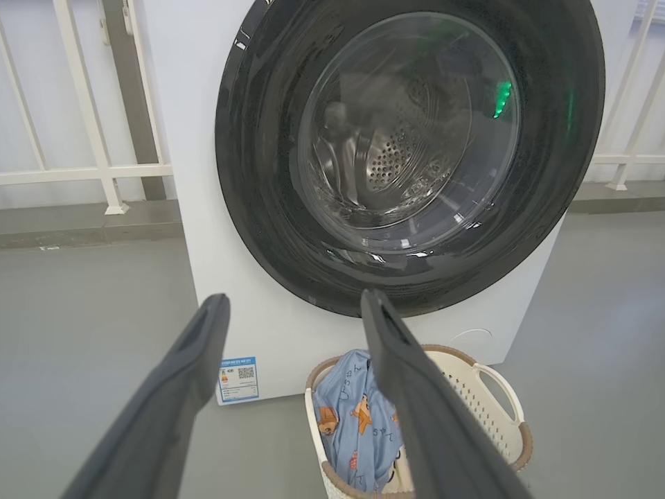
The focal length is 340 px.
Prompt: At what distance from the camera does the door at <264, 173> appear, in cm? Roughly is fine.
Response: around 40 centimeters

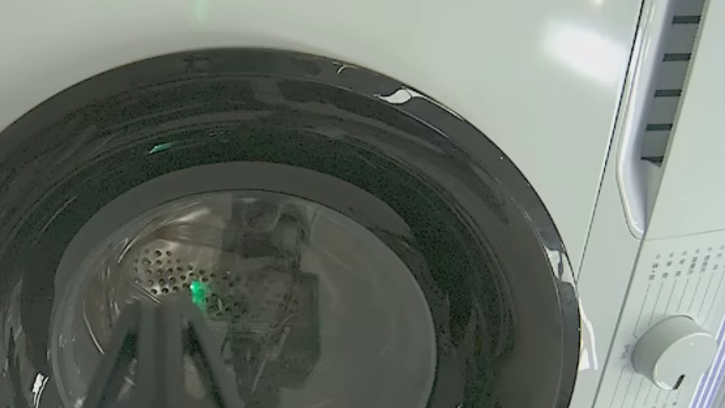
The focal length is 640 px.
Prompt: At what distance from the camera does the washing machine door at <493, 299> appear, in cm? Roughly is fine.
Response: around 45 centimeters

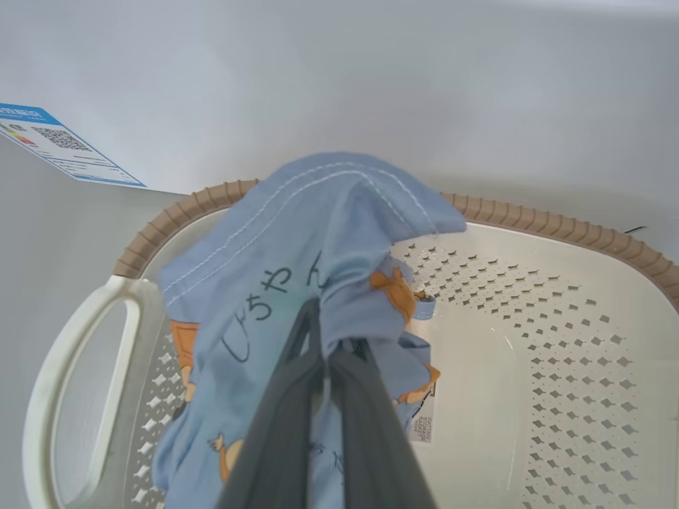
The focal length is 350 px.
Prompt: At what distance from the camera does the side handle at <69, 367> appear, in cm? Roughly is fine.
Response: around 14 centimeters

